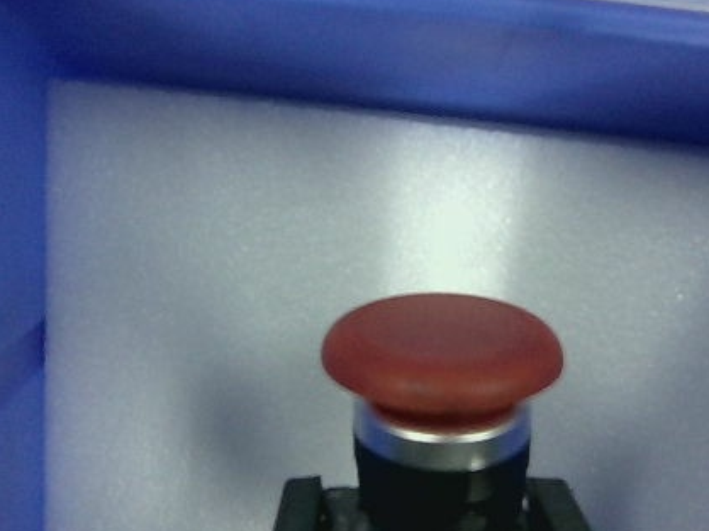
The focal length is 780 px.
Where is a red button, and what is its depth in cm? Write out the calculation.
Pixel: (440, 360)
Endpoints: (323, 362), (562, 362)
Size in the image = 562 - 323 = 239 px
Physical size ≈ 4.1 cm
Depth = focal length · physical size / size in the image = 780 · 4.1 / 239 = 13.4 cm
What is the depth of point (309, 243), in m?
0.171
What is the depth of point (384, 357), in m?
0.131
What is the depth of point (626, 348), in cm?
17.5
